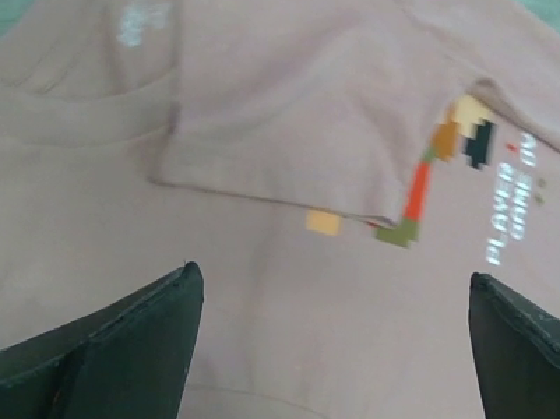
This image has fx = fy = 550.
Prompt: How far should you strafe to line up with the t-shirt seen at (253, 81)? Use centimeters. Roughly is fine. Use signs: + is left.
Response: +5

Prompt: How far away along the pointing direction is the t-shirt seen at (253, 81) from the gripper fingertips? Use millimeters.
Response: 170

